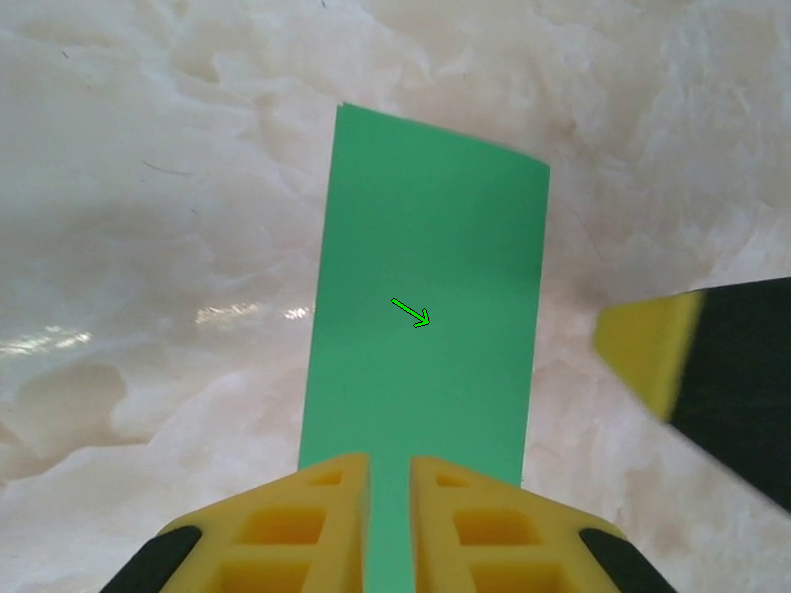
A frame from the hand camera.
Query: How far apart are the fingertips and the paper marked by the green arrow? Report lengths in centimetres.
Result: around 9.4 cm
